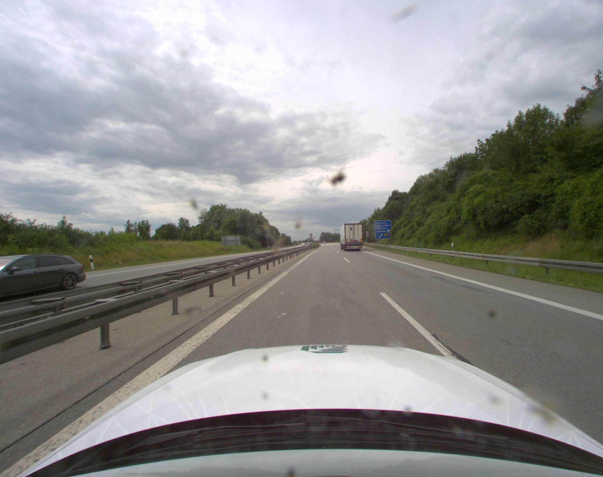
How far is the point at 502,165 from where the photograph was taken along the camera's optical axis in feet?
74.0

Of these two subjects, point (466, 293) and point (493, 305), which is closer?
point (493, 305)

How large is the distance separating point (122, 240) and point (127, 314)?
34700 millimetres

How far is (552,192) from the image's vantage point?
16126mm

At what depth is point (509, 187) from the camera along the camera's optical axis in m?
21.1

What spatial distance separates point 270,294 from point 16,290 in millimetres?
8864

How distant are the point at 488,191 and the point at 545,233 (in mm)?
7197

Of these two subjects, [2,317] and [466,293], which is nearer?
[2,317]

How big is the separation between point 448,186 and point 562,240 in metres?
26.1

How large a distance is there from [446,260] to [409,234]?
90.6 ft

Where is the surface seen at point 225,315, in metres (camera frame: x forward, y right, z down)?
(5.97, -1.56, 1.59)

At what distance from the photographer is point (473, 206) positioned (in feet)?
77.1

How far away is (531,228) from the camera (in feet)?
56.7

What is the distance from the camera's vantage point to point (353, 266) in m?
16.7

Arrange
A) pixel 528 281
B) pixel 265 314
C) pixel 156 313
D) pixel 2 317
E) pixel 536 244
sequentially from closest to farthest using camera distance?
1. pixel 2 317
2. pixel 265 314
3. pixel 156 313
4. pixel 528 281
5. pixel 536 244

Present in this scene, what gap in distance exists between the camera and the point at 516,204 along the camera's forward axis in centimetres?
1829

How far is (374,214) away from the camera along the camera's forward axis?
77721mm

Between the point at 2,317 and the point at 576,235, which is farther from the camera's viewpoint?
the point at 576,235

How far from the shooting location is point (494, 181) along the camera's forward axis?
24093 millimetres

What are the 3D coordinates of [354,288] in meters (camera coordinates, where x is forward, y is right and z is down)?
(8.95, 1.75, 1.59)

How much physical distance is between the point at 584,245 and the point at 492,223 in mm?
9207

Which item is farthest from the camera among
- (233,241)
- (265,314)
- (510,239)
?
(233,241)

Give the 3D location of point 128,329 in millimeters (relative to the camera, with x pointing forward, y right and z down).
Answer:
(5471, -3197, 1663)
